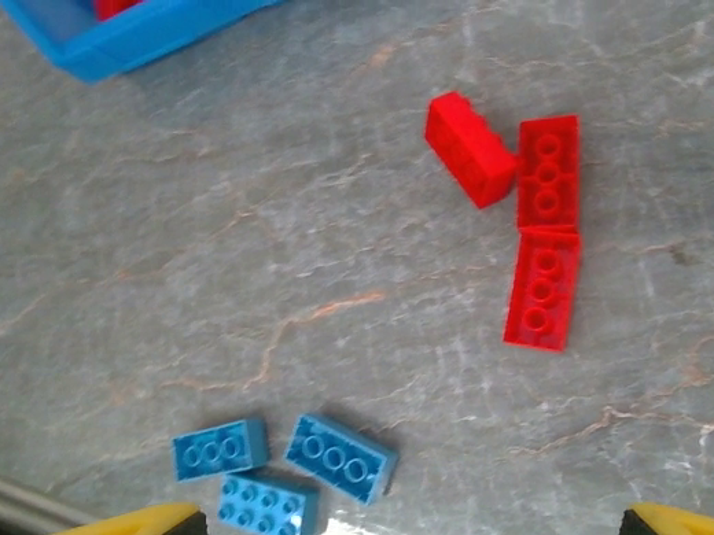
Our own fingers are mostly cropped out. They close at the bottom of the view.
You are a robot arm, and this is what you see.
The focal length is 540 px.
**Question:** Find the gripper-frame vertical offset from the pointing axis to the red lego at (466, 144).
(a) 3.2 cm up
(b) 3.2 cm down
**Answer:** (a) 3.2 cm up

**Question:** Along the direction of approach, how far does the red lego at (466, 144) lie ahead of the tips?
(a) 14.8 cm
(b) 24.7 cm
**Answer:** (b) 24.7 cm

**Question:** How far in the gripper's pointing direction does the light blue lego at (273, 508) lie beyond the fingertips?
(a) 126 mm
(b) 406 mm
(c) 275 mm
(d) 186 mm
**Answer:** (d) 186 mm

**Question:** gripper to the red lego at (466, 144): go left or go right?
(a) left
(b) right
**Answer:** (b) right

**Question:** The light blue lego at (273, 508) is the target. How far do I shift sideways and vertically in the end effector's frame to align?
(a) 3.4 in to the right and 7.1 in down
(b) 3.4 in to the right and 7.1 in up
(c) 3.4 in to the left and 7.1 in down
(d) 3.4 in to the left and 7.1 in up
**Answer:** (c) 3.4 in to the left and 7.1 in down

